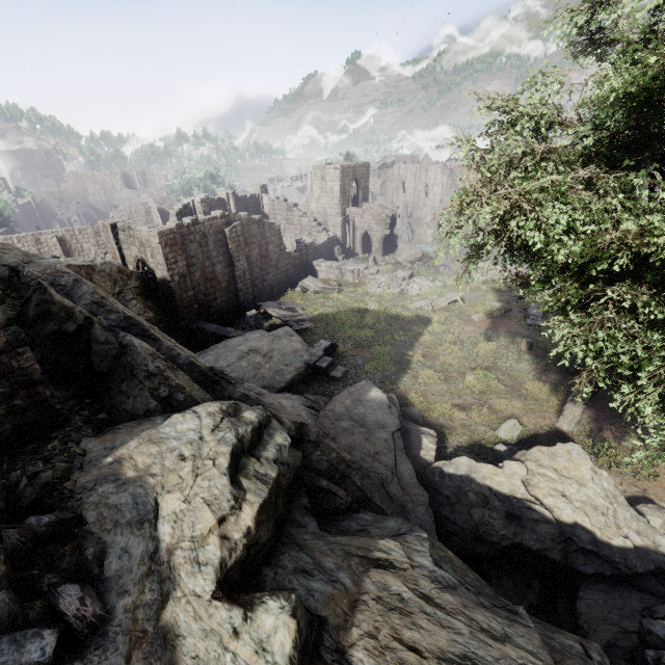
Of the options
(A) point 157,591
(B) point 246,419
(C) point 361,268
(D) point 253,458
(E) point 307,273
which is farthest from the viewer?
(E) point 307,273

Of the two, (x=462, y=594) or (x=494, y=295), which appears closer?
(x=462, y=594)

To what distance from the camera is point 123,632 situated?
10.3 feet

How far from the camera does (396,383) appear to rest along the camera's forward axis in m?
16.0

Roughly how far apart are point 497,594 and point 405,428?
7307 mm

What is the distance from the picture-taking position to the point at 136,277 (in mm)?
18438

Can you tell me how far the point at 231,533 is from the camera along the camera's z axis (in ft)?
13.3

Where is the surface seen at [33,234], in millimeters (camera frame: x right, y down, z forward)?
(-29059, -9552, 32344)

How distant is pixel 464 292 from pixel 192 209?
25.1m

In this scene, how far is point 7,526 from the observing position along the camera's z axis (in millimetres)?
3559

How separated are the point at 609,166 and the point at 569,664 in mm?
9883

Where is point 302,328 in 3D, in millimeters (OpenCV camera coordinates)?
(-1945, -239, 21844)

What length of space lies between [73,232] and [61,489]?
128 ft

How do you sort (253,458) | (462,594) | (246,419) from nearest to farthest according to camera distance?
(462,594) < (253,458) < (246,419)

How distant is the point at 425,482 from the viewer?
31.4ft

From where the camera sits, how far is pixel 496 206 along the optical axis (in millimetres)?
6395

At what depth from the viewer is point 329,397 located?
618 inches

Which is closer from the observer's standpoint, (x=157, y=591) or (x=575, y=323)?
(x=157, y=591)

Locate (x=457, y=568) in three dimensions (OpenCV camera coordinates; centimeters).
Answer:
(187, 354, 497)

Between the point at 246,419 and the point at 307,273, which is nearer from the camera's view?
the point at 246,419

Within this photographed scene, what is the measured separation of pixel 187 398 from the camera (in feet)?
21.8

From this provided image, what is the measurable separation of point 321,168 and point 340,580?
1578 inches

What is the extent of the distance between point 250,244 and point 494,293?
18.6m
